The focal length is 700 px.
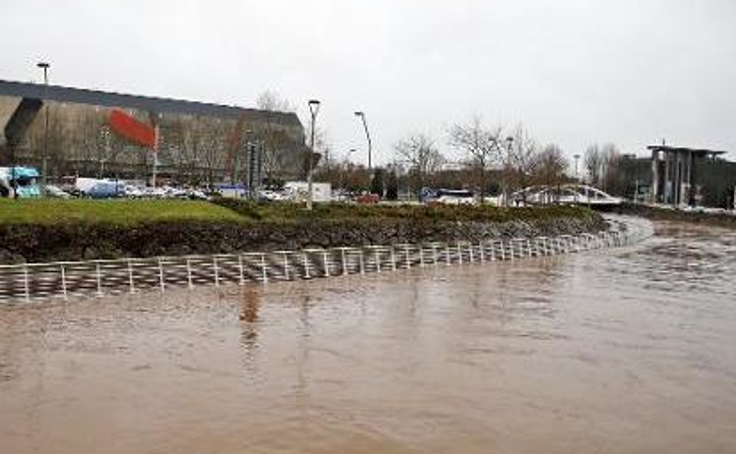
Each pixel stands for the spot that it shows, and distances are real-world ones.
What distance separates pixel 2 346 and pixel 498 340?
1095cm

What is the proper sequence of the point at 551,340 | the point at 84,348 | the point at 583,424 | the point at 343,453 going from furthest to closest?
the point at 551,340
the point at 84,348
the point at 583,424
the point at 343,453

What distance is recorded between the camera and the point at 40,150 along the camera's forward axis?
7044cm

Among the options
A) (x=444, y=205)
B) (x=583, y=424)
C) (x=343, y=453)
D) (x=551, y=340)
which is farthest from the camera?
(x=444, y=205)

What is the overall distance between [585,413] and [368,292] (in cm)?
1176

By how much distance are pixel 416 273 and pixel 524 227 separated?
64.4 ft

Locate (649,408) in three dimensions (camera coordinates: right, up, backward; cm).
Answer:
(471, -306, -1224)

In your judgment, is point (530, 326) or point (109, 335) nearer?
point (109, 335)

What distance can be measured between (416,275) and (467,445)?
1762cm

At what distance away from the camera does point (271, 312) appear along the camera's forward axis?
18.9 m

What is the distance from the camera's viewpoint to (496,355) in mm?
15516

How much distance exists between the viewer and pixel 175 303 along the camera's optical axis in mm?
19315

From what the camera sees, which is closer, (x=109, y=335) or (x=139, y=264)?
(x=109, y=335)

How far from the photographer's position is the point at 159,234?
27317 millimetres

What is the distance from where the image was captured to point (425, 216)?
3996cm

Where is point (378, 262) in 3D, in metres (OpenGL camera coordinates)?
(0.40, -1.41, -27.90)

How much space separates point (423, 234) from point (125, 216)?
16.4m

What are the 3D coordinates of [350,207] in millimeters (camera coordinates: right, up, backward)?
(-1017, 1076, -39108)

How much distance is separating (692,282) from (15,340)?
27.0m

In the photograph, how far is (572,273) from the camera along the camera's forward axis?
31.2 meters

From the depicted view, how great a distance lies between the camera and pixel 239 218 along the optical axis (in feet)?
104

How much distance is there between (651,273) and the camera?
1318 inches
